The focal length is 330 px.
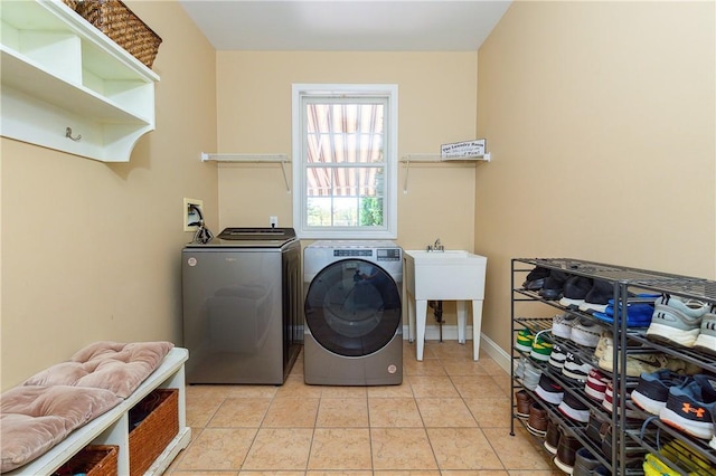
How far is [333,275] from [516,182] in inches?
53.3

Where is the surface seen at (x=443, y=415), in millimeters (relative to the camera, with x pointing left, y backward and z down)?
(-463, -1792, 959)

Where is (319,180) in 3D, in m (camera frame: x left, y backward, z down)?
(0.36, -3.06, -0.53)

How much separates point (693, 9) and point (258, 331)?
2.35 m

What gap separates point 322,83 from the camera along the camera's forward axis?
2.89 meters

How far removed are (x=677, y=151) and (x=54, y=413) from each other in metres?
2.07

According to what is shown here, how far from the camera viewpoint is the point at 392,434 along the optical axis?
1.63 m

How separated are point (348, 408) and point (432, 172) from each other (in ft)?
6.62

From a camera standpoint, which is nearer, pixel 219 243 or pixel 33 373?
pixel 33 373

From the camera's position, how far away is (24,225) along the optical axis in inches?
44.9

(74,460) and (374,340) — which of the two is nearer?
(74,460)

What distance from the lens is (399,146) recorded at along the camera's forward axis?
2.94 m

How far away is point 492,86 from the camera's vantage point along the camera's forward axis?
258cm

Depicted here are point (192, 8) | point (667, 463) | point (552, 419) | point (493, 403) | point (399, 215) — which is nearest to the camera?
point (667, 463)

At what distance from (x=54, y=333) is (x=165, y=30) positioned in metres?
1.81

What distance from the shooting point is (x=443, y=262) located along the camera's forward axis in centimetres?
244

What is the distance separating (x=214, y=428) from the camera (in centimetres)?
168

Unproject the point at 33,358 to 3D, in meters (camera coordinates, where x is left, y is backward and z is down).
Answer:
(1.15, -1.17, 0.43)

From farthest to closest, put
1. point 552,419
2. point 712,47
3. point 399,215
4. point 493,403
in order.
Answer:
point 399,215 > point 493,403 > point 552,419 > point 712,47

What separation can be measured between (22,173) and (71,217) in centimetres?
25

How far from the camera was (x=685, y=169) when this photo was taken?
1.08 metres

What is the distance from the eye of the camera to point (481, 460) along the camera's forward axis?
1.44 m

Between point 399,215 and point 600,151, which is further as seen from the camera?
point 399,215
